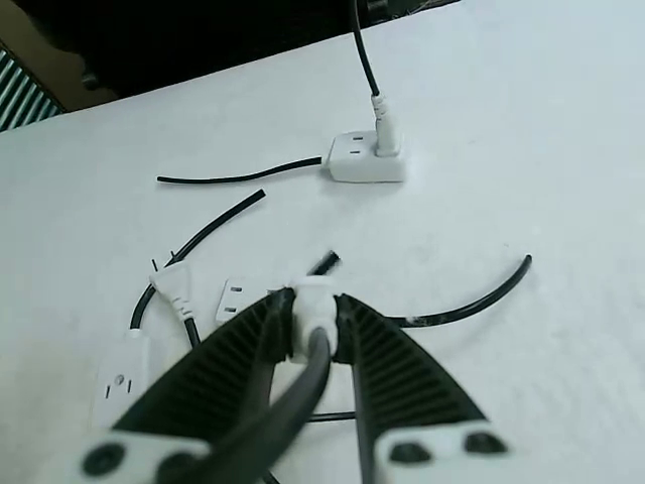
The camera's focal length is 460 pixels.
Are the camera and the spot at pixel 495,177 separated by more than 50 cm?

No.

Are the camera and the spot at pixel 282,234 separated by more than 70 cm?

No.

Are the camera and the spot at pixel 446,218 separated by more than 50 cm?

No.

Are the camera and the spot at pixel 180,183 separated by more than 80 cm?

No.

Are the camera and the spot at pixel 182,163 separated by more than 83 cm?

No.

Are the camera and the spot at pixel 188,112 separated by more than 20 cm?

Yes.

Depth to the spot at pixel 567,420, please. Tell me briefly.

Its depth is about 19.3 cm.

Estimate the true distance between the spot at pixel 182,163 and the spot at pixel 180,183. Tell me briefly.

About 2.1 cm.

